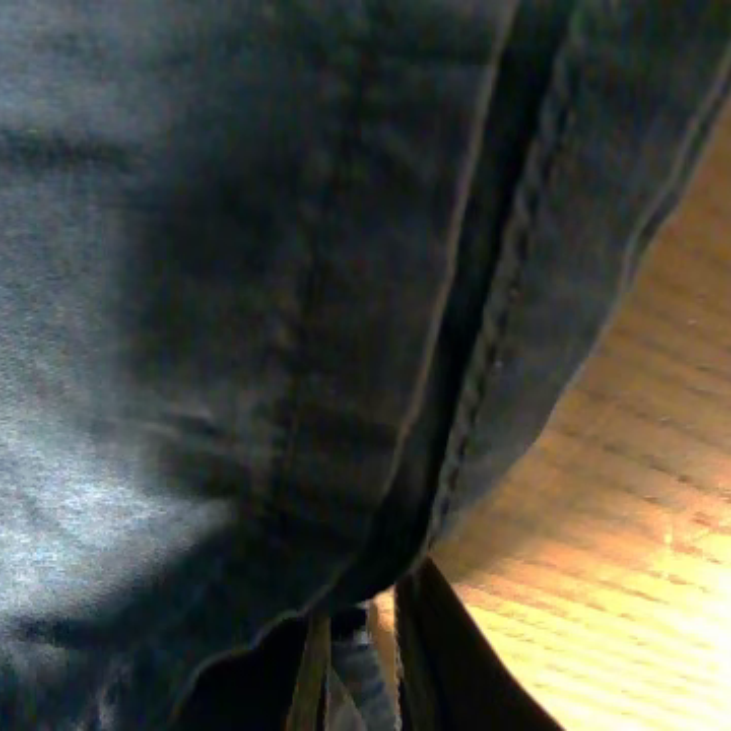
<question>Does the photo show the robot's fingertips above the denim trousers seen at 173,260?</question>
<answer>no</answer>
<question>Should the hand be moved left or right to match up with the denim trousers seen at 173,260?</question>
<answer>left</answer>
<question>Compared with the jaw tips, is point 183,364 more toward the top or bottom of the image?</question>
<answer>top</answer>
